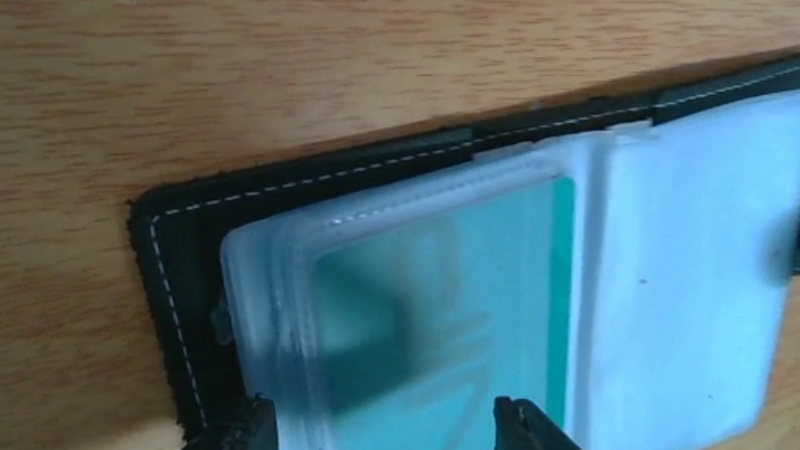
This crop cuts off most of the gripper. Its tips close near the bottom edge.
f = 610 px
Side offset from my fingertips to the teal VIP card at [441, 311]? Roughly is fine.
1 cm right
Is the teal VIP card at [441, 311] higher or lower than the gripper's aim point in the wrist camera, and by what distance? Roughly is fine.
1 cm up
